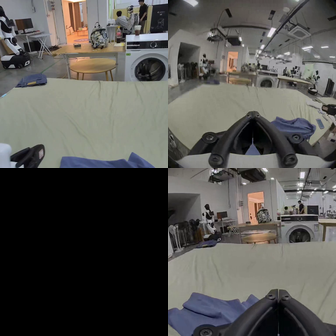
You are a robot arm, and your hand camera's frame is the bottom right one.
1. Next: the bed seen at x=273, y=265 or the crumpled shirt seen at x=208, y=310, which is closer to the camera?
The nearer to the camera, of the bed seen at x=273, y=265 and the crumpled shirt seen at x=208, y=310, is the crumpled shirt.
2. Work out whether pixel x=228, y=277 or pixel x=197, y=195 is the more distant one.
Between pixel x=228, y=277 and pixel x=197, y=195, the greater distance from the camera belongs to pixel x=197, y=195.
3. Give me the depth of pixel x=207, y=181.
The estimated depth of pixel x=207, y=181 from the camera is 513 centimetres.
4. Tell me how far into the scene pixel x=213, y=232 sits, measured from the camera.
Relative to the camera, pixel x=213, y=232 sits at a depth of 402 centimetres.
